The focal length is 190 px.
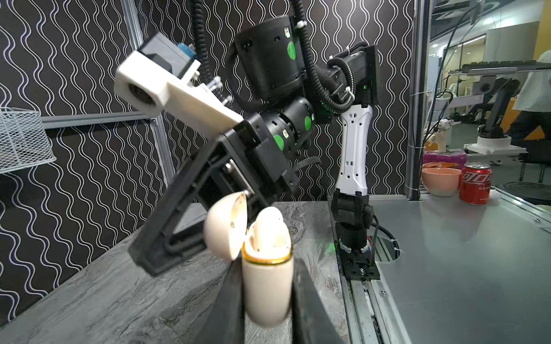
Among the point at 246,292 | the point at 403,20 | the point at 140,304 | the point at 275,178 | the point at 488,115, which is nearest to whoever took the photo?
the point at 246,292

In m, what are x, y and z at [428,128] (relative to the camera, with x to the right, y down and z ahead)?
(0.519, -0.100, 0.632)

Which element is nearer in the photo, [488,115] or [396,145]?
[396,145]

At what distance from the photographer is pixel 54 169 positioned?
1.785ft

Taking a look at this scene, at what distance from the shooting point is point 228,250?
0.075 metres

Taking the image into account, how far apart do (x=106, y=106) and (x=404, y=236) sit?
103.1 cm

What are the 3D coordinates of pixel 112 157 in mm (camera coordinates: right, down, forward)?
(-573, -11, 697)

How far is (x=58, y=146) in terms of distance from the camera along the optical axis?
1.818 ft

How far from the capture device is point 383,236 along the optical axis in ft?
1.721

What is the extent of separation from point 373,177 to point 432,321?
475 mm

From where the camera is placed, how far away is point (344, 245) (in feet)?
1.548

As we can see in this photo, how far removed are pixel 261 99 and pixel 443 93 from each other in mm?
719

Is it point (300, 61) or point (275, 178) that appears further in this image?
point (300, 61)

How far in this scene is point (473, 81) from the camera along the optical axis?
63.8cm

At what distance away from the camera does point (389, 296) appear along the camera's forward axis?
0.371 metres

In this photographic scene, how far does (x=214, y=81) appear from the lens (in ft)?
0.567

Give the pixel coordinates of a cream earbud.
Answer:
(270,227)

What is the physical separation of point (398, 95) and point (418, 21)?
7.76 inches
